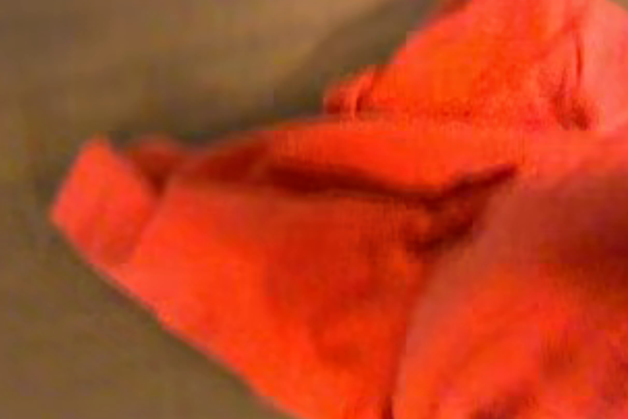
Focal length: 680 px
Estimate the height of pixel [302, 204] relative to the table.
About 3.7 cm.
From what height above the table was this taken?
About 33.7 cm.
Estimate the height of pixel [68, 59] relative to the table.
About 0.0 cm.
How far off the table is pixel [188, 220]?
About 4.4 cm.
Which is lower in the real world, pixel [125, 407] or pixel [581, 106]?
Pixel [125, 407].
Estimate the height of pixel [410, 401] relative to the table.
About 4.3 cm.
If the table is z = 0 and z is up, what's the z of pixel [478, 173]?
About 3.5 cm.
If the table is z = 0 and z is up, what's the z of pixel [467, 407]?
About 5.8 cm.
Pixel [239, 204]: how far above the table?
About 4.1 cm.
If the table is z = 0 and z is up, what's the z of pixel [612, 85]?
About 4.5 cm.
